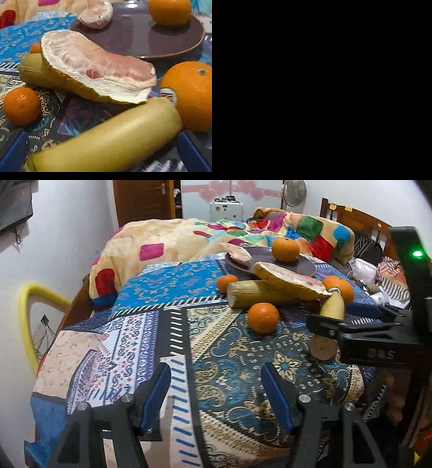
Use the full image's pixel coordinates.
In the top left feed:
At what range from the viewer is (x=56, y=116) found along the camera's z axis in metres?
0.16

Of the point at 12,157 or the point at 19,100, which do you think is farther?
the point at 19,100

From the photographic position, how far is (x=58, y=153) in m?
0.10

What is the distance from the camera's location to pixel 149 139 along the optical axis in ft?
0.35

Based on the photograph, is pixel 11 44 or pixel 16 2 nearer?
pixel 11 44

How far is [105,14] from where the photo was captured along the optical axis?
26.1 cm

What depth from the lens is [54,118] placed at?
6.39 inches

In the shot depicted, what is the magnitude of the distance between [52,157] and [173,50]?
17.5 centimetres

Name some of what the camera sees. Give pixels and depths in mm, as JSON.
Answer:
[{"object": "pomelo segment", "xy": [95, 16], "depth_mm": 255}, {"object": "small orange", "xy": [21, 106], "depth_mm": 144}, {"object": "brown plate", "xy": [137, 38], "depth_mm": 242}, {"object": "pomelo wedge", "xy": [99, 72], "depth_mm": 133}, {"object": "large orange", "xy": [197, 96], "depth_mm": 112}]

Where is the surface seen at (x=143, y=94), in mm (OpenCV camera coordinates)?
(28, 6, 131)

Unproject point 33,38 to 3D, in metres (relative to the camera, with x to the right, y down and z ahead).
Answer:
(-0.122, -0.080, 0.283)

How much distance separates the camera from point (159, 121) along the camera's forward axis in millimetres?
113

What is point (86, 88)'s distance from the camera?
0.13 m

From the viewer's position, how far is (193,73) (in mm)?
123

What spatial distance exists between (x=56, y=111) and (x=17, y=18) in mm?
588

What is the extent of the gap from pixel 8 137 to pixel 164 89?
0.14 metres

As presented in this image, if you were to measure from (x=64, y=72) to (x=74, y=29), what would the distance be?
13.8cm

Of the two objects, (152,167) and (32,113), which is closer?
(152,167)
